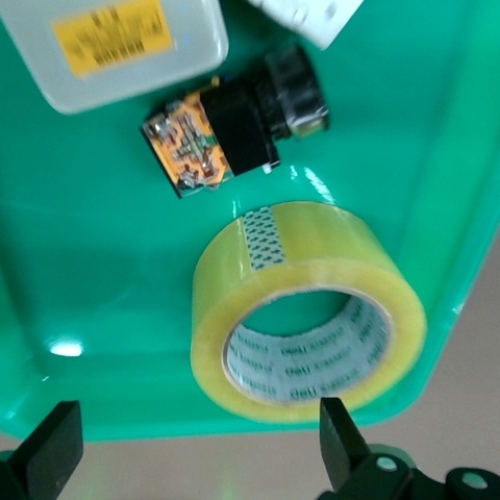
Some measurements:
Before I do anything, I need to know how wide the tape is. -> The physical width of the tape comes out to 10.6 cm.
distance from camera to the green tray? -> Measured from the camera, the green tray is 19.9 cm away.
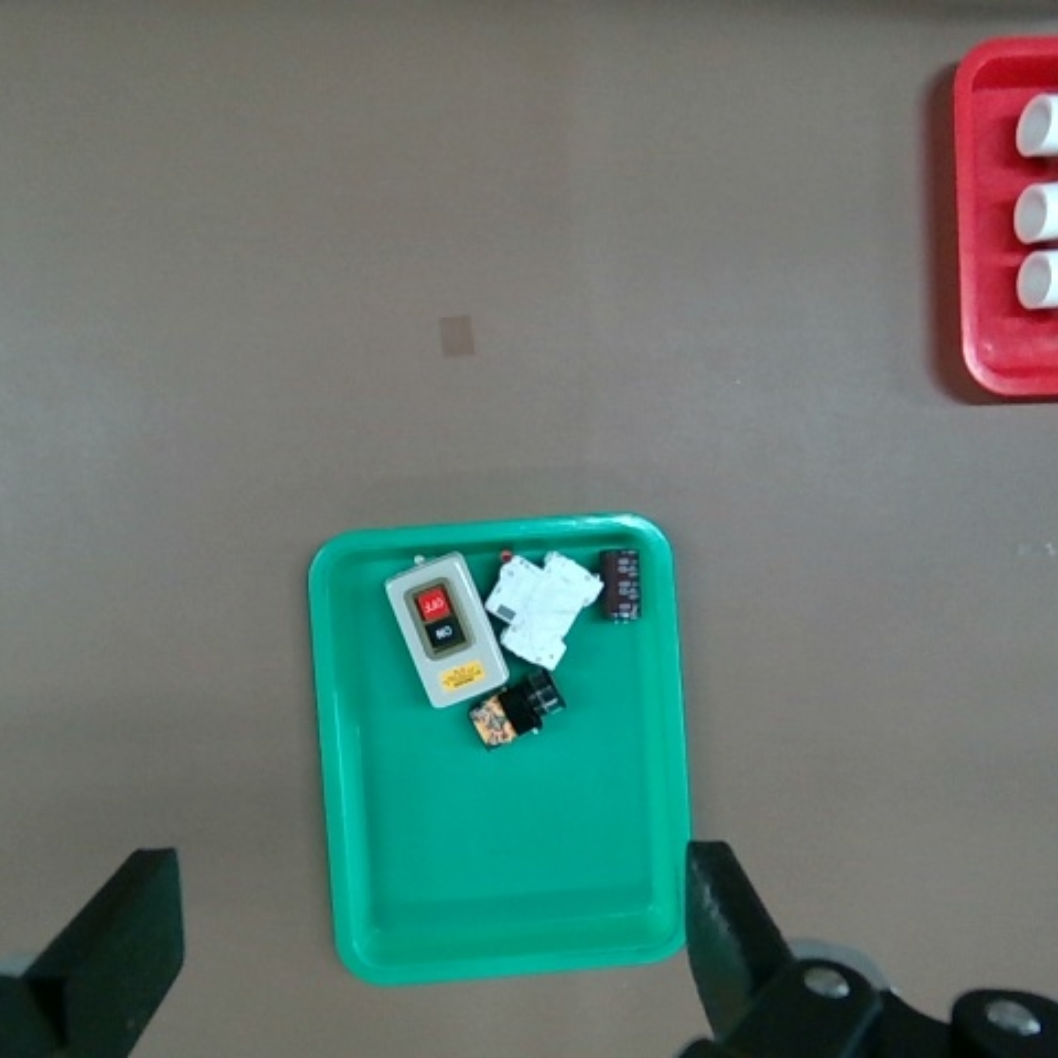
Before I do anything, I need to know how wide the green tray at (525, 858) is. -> The physical width of the green tray at (525, 858) comes out to 26.5 cm.
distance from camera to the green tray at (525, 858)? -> Measured from the camera, the green tray at (525, 858) is 64.3 cm away.
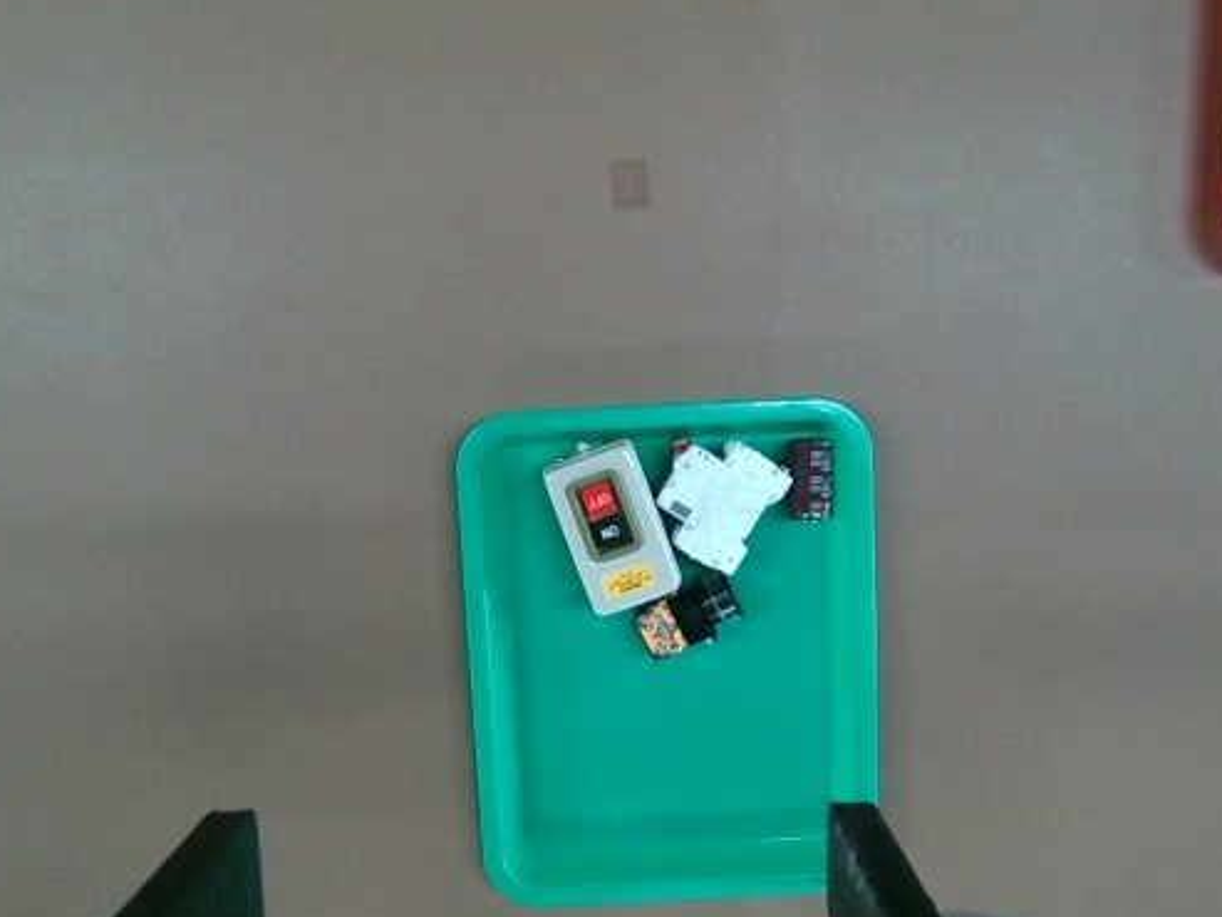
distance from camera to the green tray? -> Measured from the camera, the green tray is 65.5 cm away.
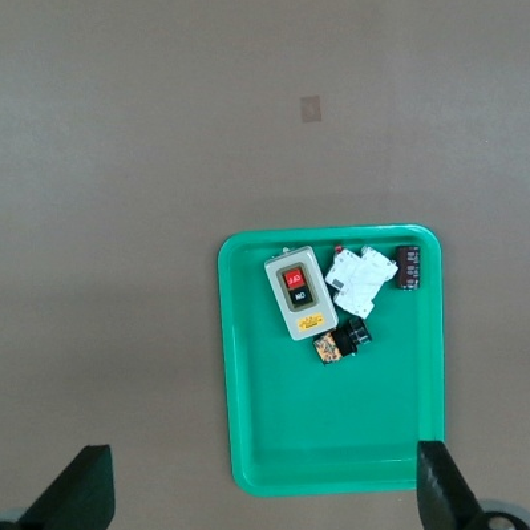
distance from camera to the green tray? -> Measured from the camera, the green tray is 65.5 cm away.
